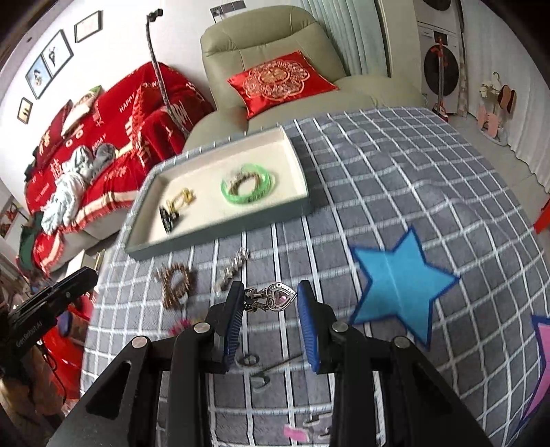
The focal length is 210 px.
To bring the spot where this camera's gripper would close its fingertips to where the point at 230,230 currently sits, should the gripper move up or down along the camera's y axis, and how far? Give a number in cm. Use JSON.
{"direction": "up", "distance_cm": 4.2}

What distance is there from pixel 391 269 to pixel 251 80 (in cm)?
98.5

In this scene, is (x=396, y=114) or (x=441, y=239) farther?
(x=396, y=114)

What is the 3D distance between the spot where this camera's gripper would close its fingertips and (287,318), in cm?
8.0

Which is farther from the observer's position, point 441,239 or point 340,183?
point 340,183

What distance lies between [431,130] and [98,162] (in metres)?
1.77

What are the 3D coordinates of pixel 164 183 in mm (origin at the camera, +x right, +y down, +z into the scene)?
(-234, -114, 421)

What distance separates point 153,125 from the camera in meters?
0.73

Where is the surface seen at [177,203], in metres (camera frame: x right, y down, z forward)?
(-0.167, -0.058, 0.358)

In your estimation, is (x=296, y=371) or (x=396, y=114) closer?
(x=296, y=371)

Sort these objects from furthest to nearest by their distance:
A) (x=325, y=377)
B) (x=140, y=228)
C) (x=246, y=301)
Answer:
(x=140, y=228) > (x=325, y=377) > (x=246, y=301)

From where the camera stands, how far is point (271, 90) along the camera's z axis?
2.445 feet

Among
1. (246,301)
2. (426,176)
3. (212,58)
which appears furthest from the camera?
(212,58)

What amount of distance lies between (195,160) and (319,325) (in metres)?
0.41

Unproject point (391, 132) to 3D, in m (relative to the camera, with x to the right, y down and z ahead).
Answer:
(0.234, -0.195, 0.320)

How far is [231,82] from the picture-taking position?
2.881 ft

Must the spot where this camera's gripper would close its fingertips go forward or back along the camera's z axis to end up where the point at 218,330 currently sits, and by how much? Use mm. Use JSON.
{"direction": "back", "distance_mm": 57}

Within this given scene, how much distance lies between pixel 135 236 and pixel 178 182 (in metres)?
0.15

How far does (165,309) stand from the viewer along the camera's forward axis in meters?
0.24

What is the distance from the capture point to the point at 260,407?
146 mm

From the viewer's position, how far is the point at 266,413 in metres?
0.14

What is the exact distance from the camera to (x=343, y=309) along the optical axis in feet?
0.60

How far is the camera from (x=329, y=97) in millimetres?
670

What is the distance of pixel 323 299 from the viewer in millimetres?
194

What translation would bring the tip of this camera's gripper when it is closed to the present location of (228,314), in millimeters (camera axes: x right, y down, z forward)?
(-18, -4, -47)

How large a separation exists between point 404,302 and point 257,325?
5.81 inches

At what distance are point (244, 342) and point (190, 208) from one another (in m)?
0.23
